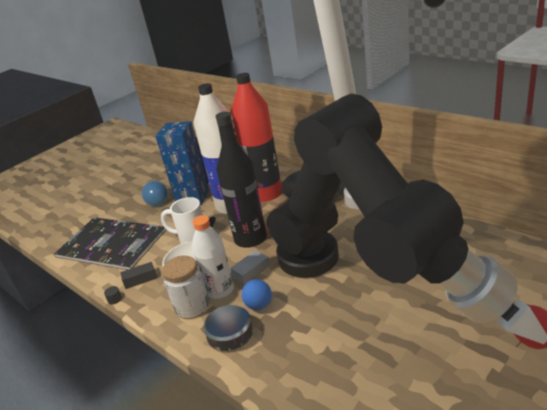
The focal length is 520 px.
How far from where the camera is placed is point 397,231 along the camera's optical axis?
62.0cm

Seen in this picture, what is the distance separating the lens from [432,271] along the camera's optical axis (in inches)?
26.38

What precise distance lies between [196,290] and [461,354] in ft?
1.526

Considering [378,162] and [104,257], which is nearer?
[378,162]

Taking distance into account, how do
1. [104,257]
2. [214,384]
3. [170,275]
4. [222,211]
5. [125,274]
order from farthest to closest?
[222,211]
[104,257]
[125,274]
[170,275]
[214,384]

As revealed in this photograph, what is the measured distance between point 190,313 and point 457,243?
0.524 meters

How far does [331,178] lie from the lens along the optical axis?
87.7cm

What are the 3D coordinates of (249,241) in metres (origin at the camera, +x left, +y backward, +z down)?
(0.051, -1.142, 0.079)

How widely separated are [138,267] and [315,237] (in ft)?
1.269

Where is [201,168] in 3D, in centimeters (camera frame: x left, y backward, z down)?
(18.4, -133.3, -9.3)

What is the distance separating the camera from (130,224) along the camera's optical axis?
1.289 m

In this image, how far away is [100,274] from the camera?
1152mm

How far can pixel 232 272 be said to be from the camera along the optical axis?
1.071m

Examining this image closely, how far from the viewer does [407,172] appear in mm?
1335

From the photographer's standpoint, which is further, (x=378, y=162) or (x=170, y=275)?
(x=170, y=275)

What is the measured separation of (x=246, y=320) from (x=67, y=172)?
0.968 meters

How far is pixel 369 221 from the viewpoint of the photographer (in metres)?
0.648
